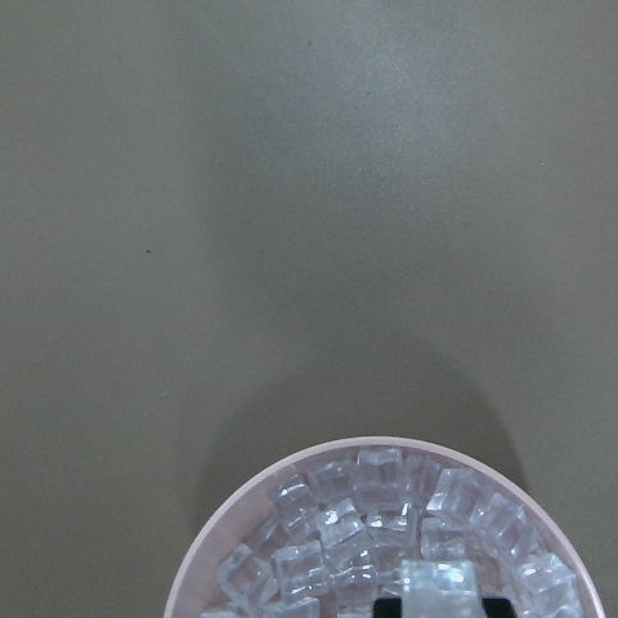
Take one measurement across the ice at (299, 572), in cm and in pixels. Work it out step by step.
Physical size ≈ 2.5 cm
Endpoints: (277, 577), (326, 566)
Apparent size = √((326 − 277)² + (577 − 566)²) = 50 px
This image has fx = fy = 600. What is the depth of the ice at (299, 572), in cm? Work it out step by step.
Distance = focal length × physical size ÷ apparent size = 600 × 2.5 ÷ 50 = 30.0 cm
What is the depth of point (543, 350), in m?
0.363
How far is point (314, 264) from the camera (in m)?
0.382
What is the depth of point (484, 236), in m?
0.374
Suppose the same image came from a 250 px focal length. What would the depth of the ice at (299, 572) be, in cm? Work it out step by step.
Distance = focal length × physical size ÷ apparent size = 250 × 2.5 ÷ 50 = 12.5 cm
